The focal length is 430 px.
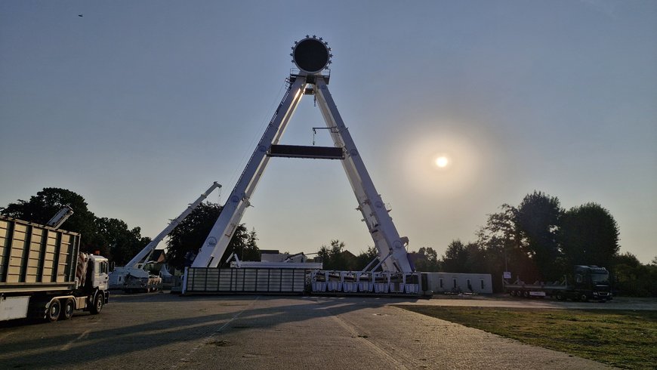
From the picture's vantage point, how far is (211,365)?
345 inches

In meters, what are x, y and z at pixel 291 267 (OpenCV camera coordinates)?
(-3.81, 8.44, 44.22)

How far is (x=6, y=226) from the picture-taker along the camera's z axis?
13773 mm

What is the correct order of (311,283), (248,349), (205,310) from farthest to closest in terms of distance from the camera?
1. (311,283)
2. (205,310)
3. (248,349)

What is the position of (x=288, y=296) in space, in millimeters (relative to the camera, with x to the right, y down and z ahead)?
(-3468, 9743, 37906)

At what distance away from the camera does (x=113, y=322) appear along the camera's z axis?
16.6m

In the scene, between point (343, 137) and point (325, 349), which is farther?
point (343, 137)

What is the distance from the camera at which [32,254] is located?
15.2m

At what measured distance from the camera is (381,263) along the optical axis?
46.3 meters

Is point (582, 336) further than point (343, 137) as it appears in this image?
No

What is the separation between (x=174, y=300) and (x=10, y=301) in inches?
666

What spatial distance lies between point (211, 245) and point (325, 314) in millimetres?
21691

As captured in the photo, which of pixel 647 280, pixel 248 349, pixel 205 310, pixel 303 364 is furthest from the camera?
pixel 647 280

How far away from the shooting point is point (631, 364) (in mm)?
9766

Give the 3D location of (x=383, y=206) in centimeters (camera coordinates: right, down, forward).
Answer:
(557, 219, 4406)

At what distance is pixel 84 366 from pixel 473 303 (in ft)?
103

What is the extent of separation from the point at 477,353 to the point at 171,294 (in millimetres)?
35727

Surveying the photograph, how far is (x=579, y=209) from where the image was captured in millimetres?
71000

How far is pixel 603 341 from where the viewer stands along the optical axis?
13422mm

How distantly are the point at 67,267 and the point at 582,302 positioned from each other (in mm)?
44315

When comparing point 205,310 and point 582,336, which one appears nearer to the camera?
point 582,336

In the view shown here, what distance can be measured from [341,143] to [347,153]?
1.86 m

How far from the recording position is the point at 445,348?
11.7 metres
